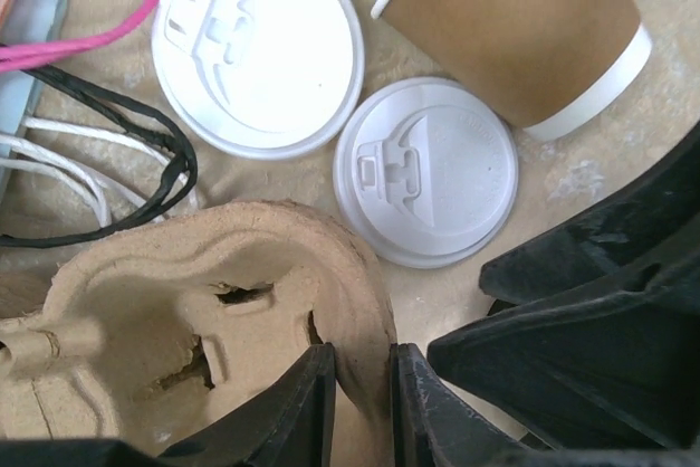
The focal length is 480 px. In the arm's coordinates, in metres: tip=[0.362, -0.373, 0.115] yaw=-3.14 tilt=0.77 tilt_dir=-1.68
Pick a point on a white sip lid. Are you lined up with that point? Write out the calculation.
White sip lid: pixel (257, 60)
Where the gripper would land if lowered vertically: (366, 353)
Gap right in the image ~ -0.042 m
Gap up in the image ~ 0.110 m
Image right, in the arm's axes = (cos(yaw), sin(yaw)) = (cos(-3.14), sin(-3.14)) = (-1.000, -0.002)
Image up, in the arm's axes = (-sin(yaw), cos(yaw)) = (0.002, -1.000)
Move = gap right * image right + gap up * image up = -0.042 * (-1.000, -0.002) + 0.110 * (0.002, -1.000) = (0.042, -0.110) m
Goal = tip + move = (0.362, -0.373) + (0.042, -0.110) = (0.404, -0.483) m
Length of the move = sqrt(0.042**2 + (-0.110)**2) = 0.118 m
Lined up (within 0.02 m)? 0.118 >= 0.02, so no
